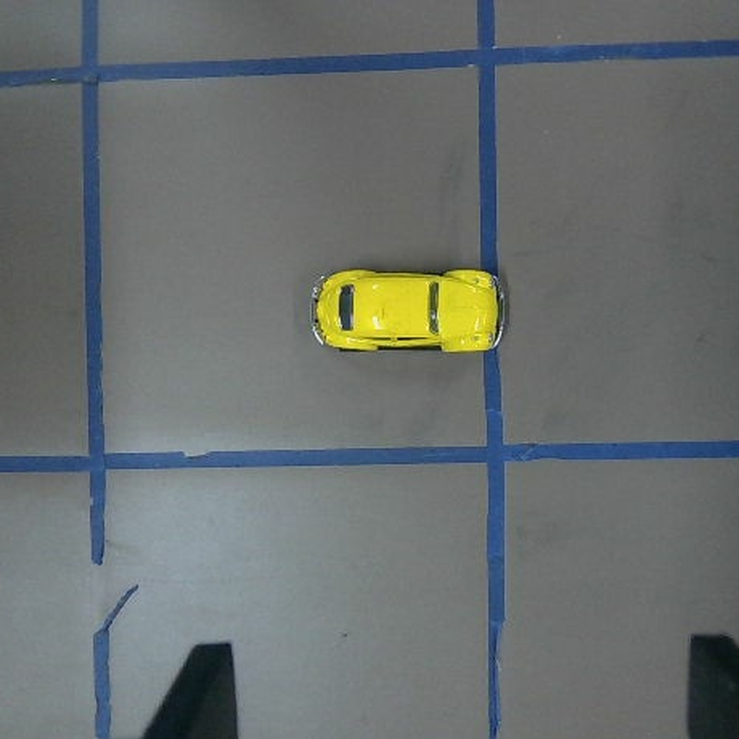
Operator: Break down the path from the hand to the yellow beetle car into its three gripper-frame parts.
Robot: For the tool tip to get to the yellow beetle car, move it 3.5cm to the left, 7.7cm up and 27.3cm forward.
